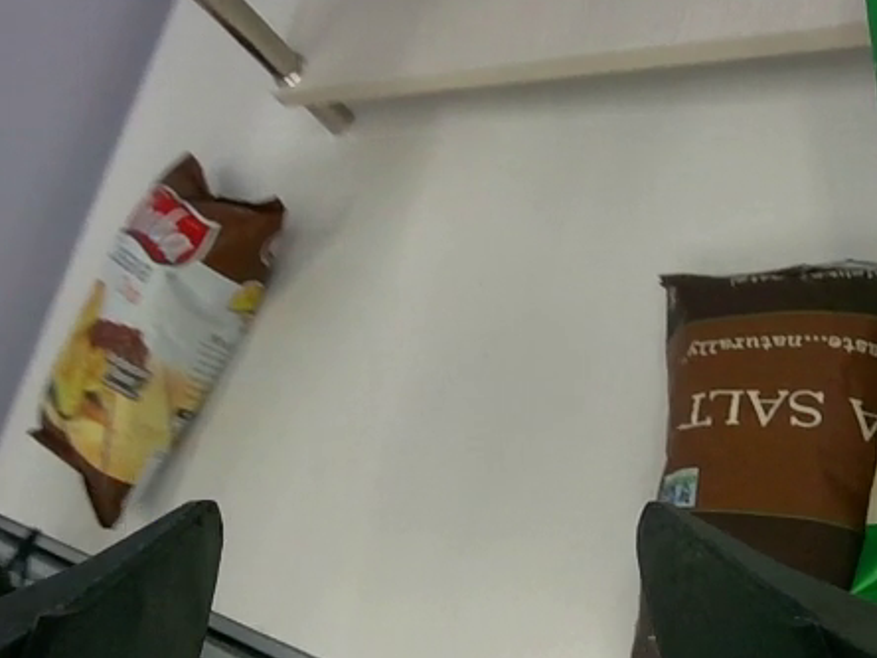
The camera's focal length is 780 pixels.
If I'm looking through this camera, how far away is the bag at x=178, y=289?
About 56.9 cm.
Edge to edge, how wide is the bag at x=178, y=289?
About 12.1 cm.
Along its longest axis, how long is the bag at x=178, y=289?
About 23.4 cm.
